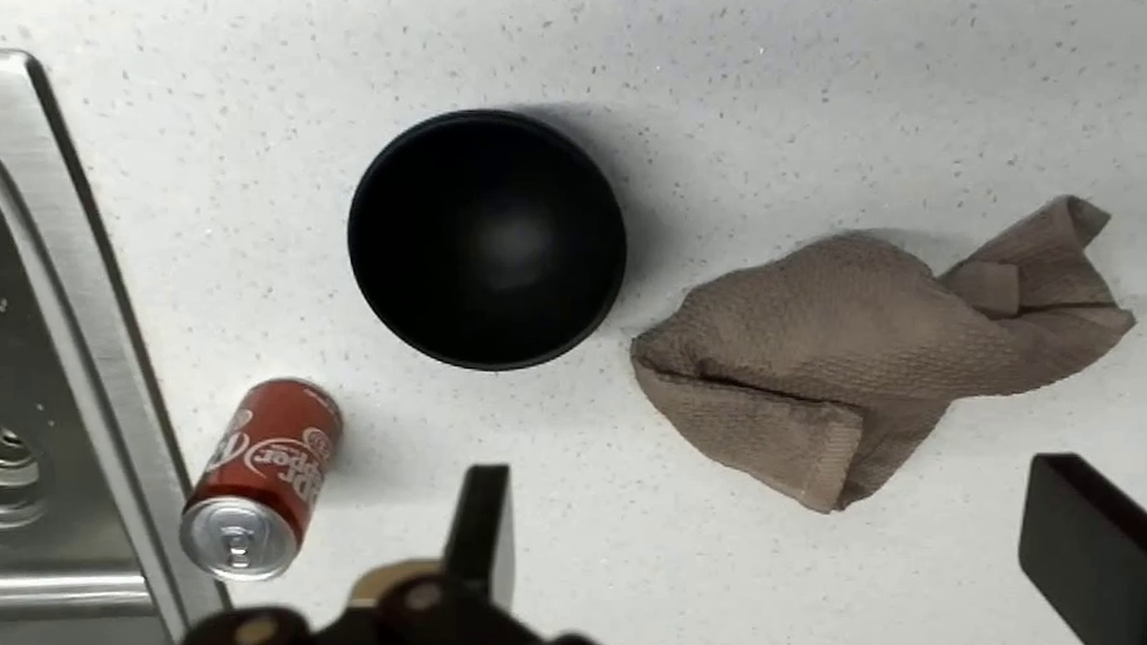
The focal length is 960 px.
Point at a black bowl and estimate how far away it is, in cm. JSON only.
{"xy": [485, 215], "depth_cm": 46.1}
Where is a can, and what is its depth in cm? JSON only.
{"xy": [248, 508], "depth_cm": 46.2}
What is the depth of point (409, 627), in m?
0.110
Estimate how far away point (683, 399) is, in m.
0.479
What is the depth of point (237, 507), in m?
0.462
